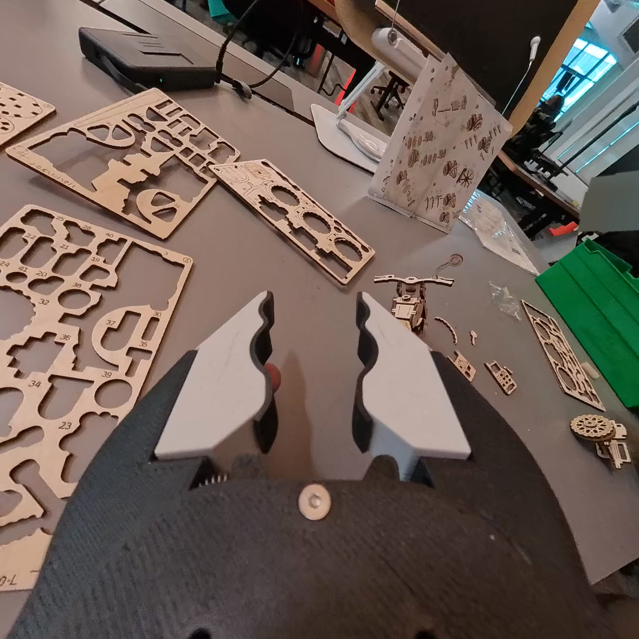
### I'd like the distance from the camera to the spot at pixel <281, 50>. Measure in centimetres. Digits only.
172.3

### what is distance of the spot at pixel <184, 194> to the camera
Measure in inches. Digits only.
8.7

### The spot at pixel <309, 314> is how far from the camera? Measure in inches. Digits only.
8.5

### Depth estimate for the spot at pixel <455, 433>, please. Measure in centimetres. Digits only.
6.7

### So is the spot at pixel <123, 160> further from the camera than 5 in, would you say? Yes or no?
yes

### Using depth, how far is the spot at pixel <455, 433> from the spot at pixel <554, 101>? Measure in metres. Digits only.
3.879

